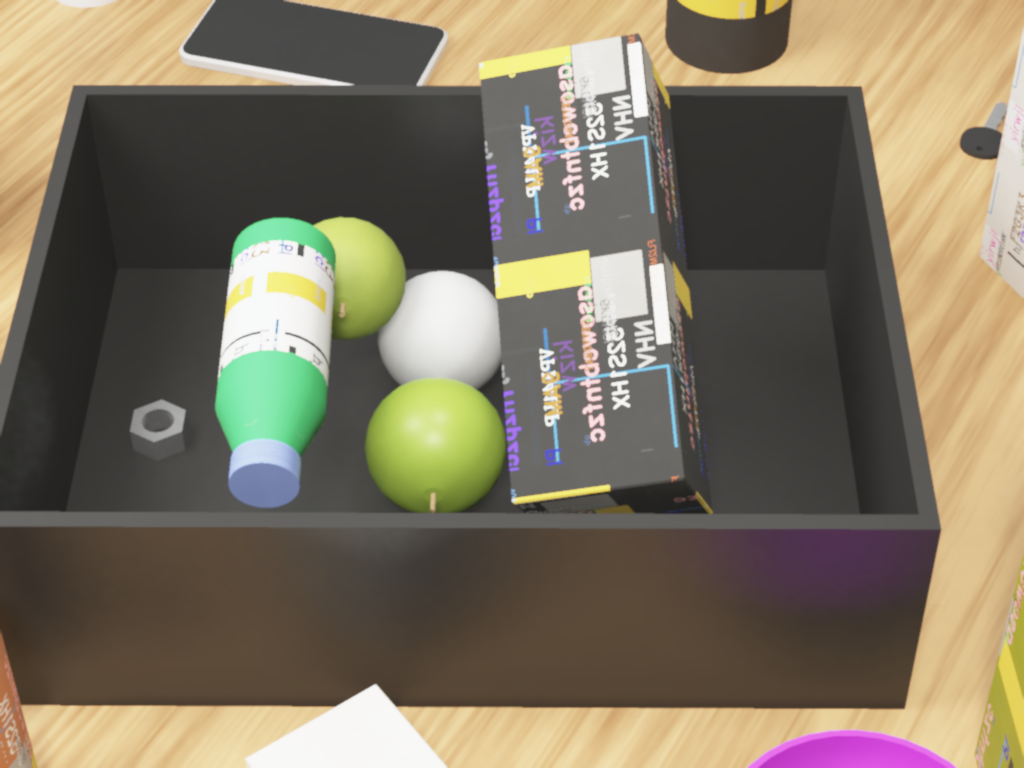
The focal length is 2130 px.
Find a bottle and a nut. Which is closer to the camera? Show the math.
Bottle: at (275, 356), depth ≈ 92.4 cm
Nut: at (158, 420), depth ≈ 106.8 cm
Depths: 92.4 < 106.8
Closer to the camera: bottle
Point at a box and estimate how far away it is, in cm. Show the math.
Pixel: (592, 284)
Opposite edges: (564, 47), (613, 513)
Size in pixels = √((613 - 564)² + (513 - 47)²) = 469 px
Physical size ≈ 20.8 cm
Distance = focal length · physical size / size in pixels = 2130 · 20.8 / 469 = 94.5 cm
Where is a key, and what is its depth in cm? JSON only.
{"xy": [985, 136], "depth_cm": 123.8}
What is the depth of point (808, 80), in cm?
128.3
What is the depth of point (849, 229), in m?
1.065
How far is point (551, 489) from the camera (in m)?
0.886
